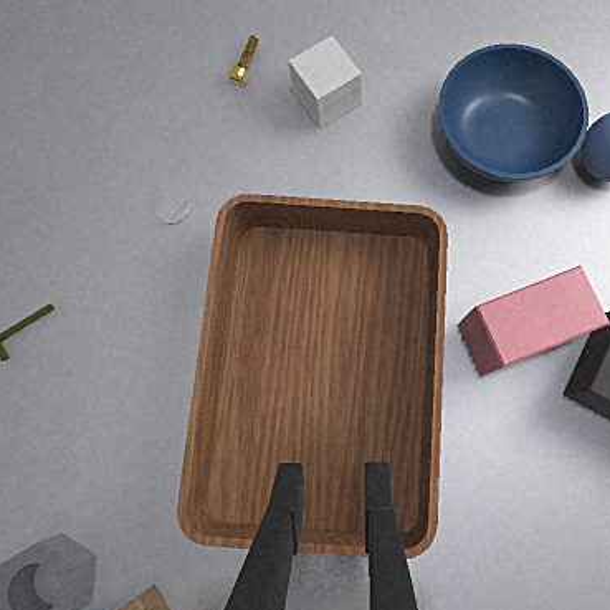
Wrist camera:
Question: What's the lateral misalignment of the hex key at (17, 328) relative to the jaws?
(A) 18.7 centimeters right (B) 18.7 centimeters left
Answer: B

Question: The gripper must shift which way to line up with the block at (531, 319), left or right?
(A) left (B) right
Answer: B

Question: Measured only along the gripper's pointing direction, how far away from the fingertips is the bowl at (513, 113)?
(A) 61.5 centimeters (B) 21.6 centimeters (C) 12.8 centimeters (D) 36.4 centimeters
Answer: B

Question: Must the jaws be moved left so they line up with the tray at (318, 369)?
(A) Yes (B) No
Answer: A

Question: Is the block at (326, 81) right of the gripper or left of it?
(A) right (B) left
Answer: B

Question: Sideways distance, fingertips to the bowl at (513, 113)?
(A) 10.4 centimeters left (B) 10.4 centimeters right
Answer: B

